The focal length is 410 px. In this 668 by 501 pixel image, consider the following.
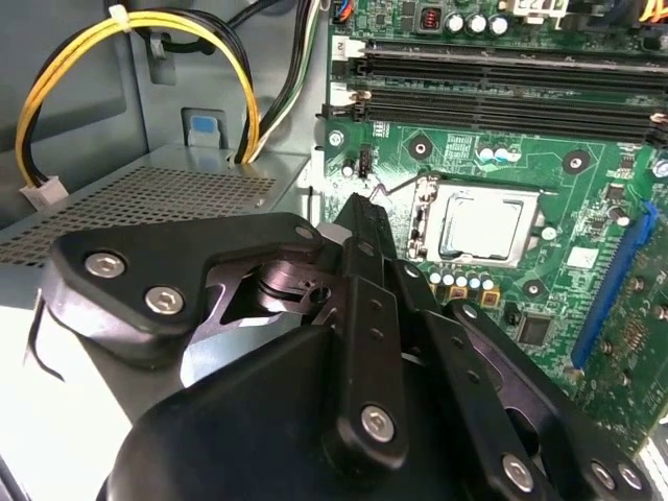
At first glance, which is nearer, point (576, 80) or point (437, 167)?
point (576, 80)

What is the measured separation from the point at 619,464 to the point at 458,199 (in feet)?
0.49

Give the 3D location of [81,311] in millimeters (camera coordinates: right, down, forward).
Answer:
(-41, 10, 67)

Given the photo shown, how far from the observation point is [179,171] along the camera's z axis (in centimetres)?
20.2

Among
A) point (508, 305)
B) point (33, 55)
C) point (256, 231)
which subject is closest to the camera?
point (256, 231)

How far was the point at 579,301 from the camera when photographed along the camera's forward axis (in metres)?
0.24

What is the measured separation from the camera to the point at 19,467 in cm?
14.7

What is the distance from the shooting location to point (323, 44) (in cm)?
20.0

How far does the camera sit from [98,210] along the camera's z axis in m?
0.16

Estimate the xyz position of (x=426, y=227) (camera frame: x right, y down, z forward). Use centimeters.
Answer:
(5.1, -1.2, 22.5)

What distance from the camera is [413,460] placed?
6.8 centimetres

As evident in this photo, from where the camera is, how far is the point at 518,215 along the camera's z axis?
8.37 inches

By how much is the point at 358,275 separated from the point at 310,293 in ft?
0.05

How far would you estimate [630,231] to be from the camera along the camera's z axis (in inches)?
8.07

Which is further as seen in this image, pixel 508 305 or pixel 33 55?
pixel 508 305

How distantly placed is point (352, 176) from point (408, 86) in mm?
54

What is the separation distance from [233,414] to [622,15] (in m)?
0.18

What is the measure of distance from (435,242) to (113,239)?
0.18m

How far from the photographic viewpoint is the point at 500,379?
0.340 ft

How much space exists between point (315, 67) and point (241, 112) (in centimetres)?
4.9

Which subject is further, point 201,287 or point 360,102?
point 360,102

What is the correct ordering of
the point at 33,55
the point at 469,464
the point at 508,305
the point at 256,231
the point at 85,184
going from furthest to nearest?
the point at 508,305 → the point at 85,184 → the point at 33,55 → the point at 256,231 → the point at 469,464

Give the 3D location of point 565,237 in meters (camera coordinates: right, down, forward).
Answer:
(0.124, -0.006, 0.219)
